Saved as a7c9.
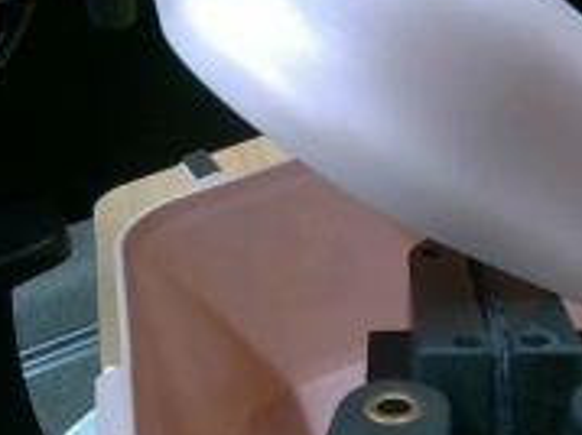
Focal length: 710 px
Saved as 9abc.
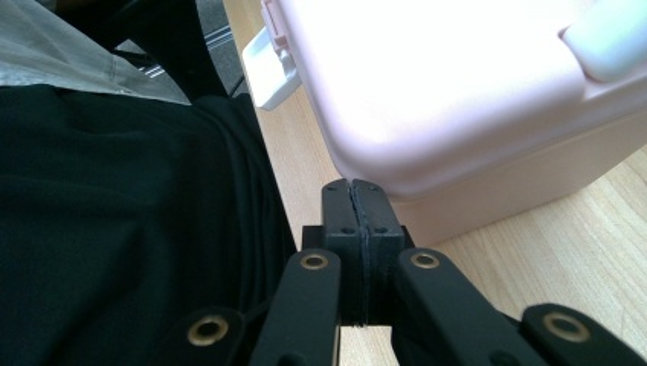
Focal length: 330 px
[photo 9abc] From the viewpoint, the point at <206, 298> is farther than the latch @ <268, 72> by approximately 7 cm.
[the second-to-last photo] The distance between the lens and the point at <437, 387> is 8 cm.
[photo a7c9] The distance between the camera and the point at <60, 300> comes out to 142 cm.
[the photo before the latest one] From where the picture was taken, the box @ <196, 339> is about 32 cm away.
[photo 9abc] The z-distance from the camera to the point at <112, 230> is 21 cm.
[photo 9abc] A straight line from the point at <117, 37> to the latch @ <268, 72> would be 25 cm long.
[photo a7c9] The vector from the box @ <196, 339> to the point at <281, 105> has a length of 25 cm.
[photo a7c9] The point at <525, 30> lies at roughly 7 cm from the camera.
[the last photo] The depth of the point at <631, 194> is 21 cm.
